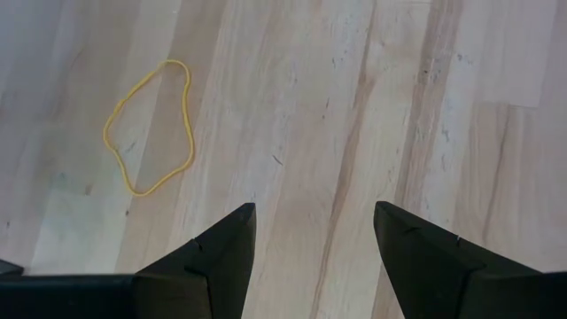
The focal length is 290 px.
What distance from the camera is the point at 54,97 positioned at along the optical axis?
1.021 feet

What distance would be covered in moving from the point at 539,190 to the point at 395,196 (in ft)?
0.355

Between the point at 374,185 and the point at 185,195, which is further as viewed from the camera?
the point at 185,195

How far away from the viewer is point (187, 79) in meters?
0.283

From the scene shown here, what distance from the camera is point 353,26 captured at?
0.260m

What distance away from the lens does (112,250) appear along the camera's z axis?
0.933ft

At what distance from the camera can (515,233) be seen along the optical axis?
0.223 metres

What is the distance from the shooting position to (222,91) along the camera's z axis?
0.906 feet

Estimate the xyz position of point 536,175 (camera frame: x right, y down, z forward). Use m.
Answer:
(0.198, 0.010, 0.224)

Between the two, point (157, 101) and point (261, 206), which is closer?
point (261, 206)

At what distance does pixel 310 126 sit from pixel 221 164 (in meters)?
0.091

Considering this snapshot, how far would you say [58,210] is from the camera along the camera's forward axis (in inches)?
11.76

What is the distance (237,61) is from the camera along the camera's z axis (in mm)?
276

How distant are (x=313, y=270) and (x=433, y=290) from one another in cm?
19.1

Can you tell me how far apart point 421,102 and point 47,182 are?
0.383 metres

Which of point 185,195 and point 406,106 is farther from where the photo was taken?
point 185,195

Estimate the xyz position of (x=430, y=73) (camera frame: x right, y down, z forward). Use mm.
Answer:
(124, -76, 244)

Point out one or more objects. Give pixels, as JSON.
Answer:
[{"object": "rubber band", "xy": [149, 126]}]
